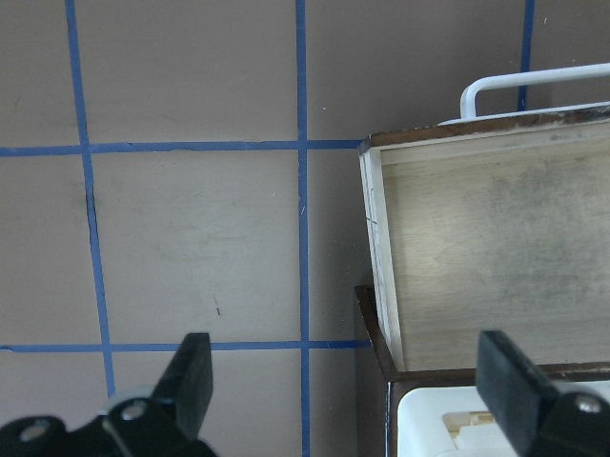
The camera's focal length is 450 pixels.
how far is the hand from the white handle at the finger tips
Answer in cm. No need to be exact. 28 centimetres
